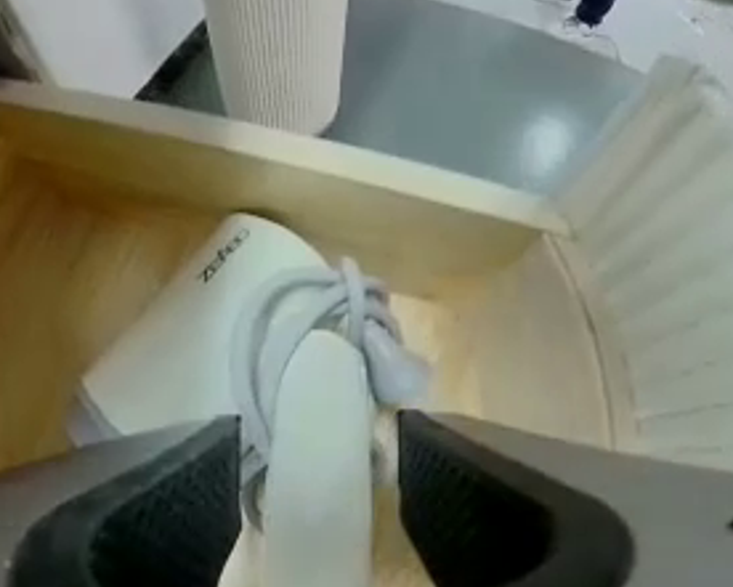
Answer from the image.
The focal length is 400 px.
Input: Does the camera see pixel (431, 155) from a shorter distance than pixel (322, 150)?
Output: No.
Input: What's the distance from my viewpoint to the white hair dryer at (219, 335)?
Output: The white hair dryer at (219, 335) sits about 137 mm away.
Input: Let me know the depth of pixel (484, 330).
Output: It's about 205 mm away.
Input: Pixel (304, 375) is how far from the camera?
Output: 119 mm, roughly.
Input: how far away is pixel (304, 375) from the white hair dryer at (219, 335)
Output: Looks like 39 mm.
